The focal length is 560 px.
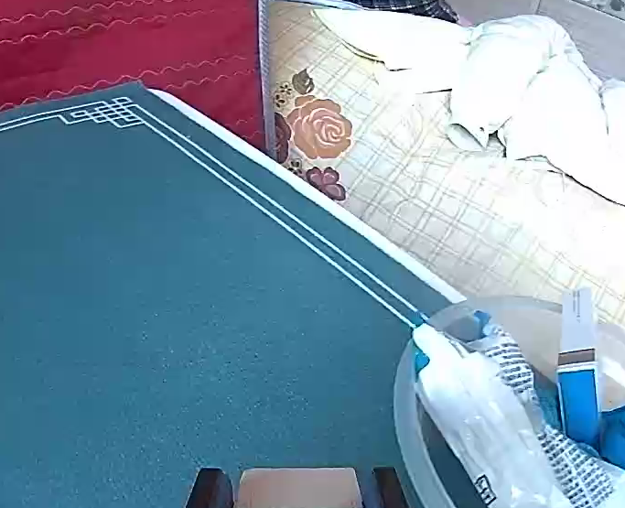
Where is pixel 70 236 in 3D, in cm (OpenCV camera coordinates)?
(-16.6, -1.6, 36.6)

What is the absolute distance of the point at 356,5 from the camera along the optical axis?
1.21 metres

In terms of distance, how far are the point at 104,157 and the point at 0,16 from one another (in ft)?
0.86

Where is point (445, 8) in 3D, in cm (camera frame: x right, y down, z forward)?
(33.5, -63.7, 132.8)

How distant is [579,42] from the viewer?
3137 millimetres

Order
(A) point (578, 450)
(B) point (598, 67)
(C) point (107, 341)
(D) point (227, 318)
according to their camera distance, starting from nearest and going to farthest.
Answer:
(A) point (578, 450) → (C) point (107, 341) → (D) point (227, 318) → (B) point (598, 67)

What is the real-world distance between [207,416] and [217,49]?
0.65 meters

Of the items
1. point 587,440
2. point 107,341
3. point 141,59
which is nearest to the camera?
point 587,440

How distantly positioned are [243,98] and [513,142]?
1.685ft

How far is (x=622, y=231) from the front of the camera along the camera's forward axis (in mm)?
950

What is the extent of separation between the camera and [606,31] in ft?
9.92

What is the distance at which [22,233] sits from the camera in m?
0.36

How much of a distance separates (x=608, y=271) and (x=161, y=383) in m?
0.90

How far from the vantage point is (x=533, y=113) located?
3.332 feet

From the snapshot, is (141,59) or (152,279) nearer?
(152,279)

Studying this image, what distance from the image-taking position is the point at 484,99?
3.323 feet

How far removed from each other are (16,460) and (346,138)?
89.9 centimetres

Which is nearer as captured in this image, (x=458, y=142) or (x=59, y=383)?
(x=59, y=383)

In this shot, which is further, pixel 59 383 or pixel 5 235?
pixel 5 235

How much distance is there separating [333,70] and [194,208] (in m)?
0.75

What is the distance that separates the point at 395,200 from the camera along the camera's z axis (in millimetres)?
1033

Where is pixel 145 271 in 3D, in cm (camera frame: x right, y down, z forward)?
(-10.7, 1.0, 35.3)

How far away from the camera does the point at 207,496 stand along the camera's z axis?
0.346 feet
